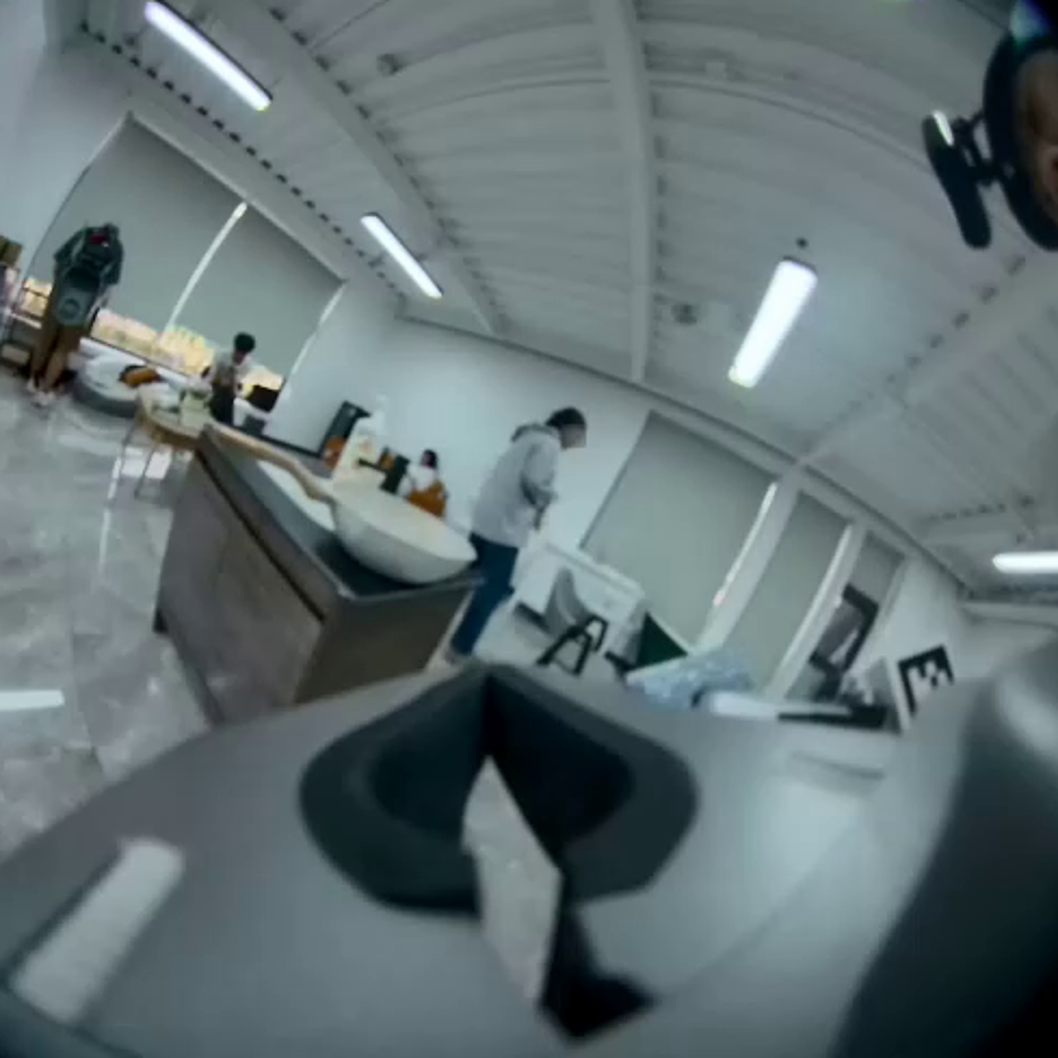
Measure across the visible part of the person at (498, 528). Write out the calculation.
Real size ≈ 31.6 cm
Edges: (473, 516), (526, 542)
Size in the image = √((526 - 473)² + (542 - 516)²) = 59 px
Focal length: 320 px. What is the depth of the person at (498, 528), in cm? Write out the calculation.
Distance from the camera = focal length × real size / size in the image = 320 × 31.6 / 59 = 171.4 cm
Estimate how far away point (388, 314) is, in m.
4.356
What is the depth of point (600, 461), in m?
3.301
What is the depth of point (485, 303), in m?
3.386
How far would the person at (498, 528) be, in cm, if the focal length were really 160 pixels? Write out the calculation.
Distance from the camera = focal length × real size / size in the image = 160 × 31.6 / 59 = 85.7 cm
